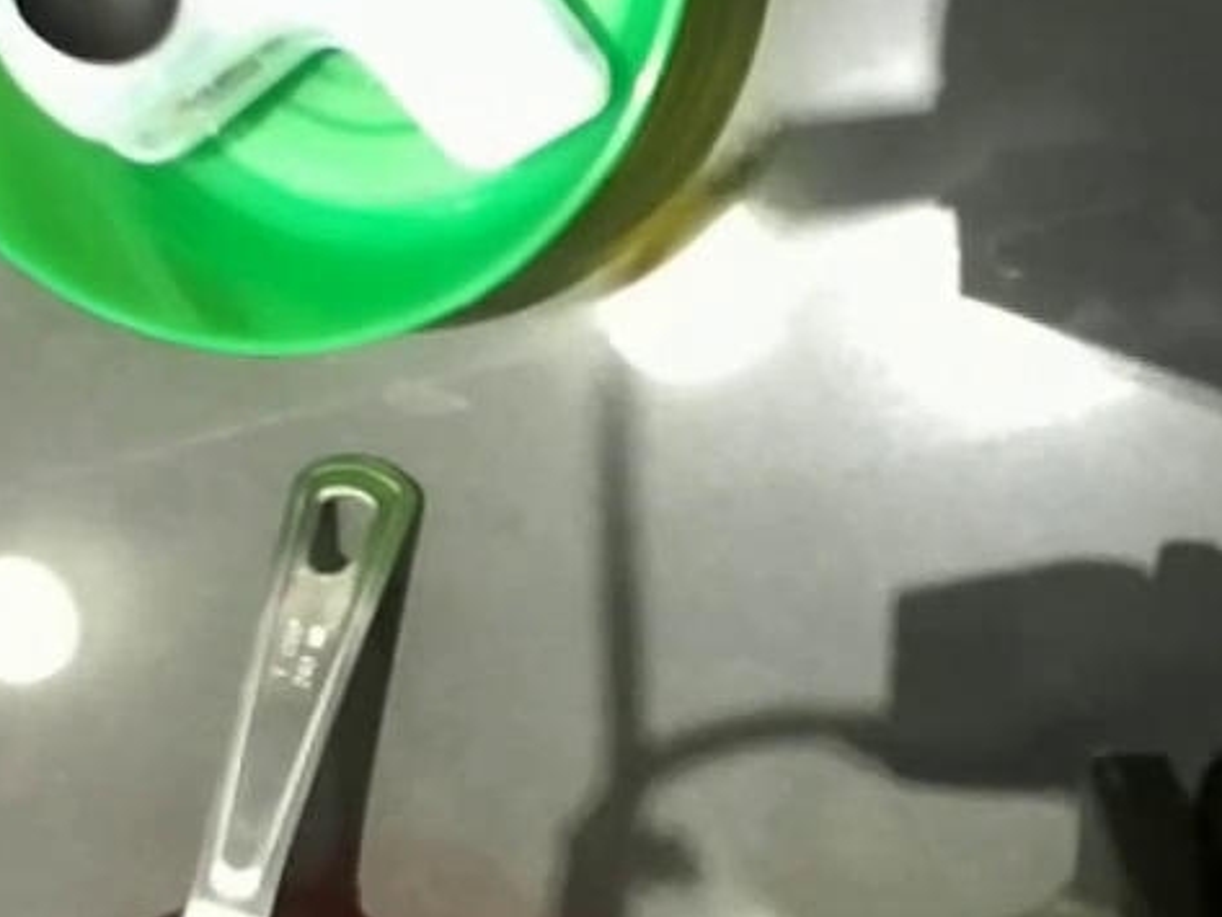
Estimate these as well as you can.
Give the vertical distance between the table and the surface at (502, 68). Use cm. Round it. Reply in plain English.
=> It's 2 cm up.
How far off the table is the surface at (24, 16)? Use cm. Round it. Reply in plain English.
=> It's 5 cm up.
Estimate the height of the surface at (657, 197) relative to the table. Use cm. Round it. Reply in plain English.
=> Its height is 0 cm.
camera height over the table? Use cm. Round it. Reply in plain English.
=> It's 29 cm up.
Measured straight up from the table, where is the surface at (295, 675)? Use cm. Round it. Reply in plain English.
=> It's 2 cm up.
